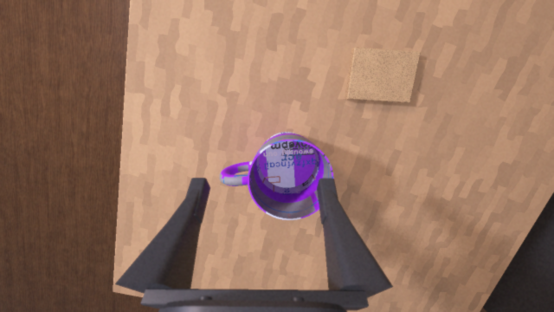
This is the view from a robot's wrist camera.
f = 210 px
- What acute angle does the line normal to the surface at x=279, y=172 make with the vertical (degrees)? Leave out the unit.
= 0
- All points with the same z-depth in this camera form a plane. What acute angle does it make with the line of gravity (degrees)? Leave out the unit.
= 75
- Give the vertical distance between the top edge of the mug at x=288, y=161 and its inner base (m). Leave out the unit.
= 0.060
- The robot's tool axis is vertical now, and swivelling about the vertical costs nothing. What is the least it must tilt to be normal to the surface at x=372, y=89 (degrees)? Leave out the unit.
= 0
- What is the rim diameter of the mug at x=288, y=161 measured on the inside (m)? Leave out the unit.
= 0.068
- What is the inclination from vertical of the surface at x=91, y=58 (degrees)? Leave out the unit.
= 90
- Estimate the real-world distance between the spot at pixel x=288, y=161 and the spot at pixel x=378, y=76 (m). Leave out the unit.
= 0.123
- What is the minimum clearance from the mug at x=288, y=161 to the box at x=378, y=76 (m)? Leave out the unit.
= 0.056
